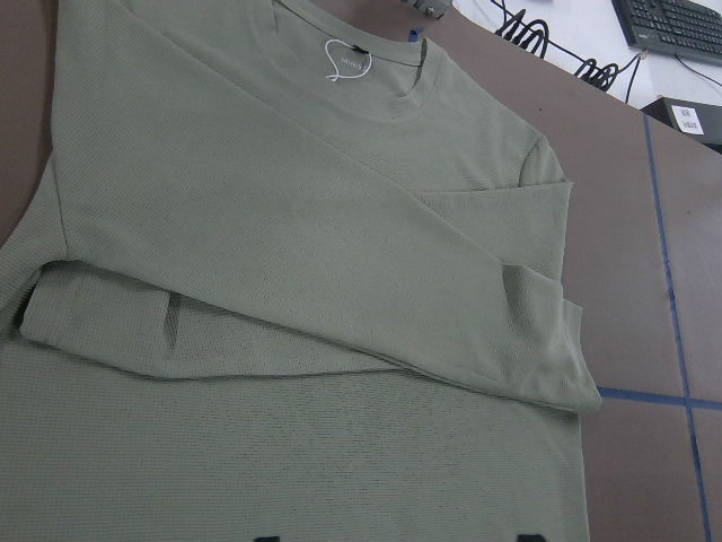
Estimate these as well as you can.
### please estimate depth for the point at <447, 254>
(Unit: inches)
19.0 inches.

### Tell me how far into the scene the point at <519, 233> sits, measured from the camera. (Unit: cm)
54.2 centimetres, roughly.

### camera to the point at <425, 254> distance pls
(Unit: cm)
I'd say 46.9 centimetres.

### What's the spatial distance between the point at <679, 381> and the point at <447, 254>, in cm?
Roughly 35.5 centimetres in a straight line.

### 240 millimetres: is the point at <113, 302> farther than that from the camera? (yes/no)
yes

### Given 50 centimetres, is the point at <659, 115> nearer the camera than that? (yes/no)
no

